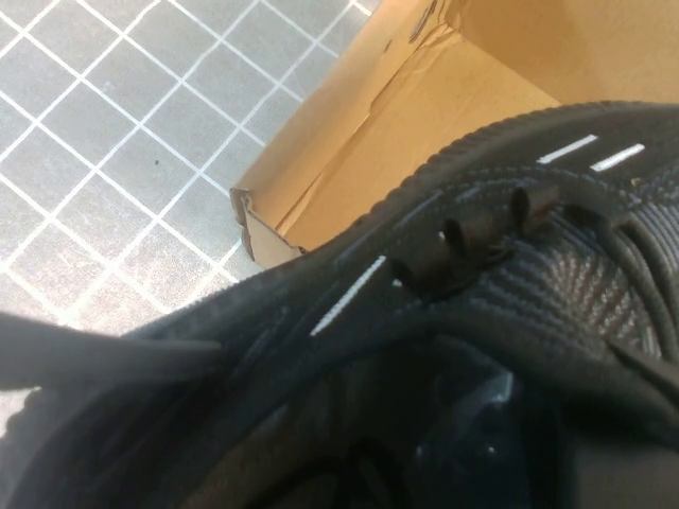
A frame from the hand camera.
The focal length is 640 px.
1. Report the depth value at the surface at x=544, y=28.
A. 38 cm
B. 61 cm
C. 97 cm
D. 23 cm
A. 38 cm
2. Report the depth value at the surface at x=340, y=175.
A. 86 cm
B. 40 cm
C. 19 cm
B. 40 cm
3. Report the depth value at the surface at x=168, y=109.
A. 20 cm
B. 41 cm
B. 41 cm
4. Report the depth value at the surface at x=511, y=41.
A. 40 cm
B. 24 cm
C. 14 cm
A. 40 cm
5. Report the depth value at the surface at x=27, y=271.
A. 38 cm
B. 66 cm
C. 201 cm
D. 115 cm
A. 38 cm
6. Report the depth value at the surface at x=343, y=111.
A. 32 cm
B. 48 cm
A. 32 cm
7. please estimate depth for the surface at x=331, y=81
A. 12 cm
B. 18 cm
C. 28 cm
D. 8 cm
C. 28 cm
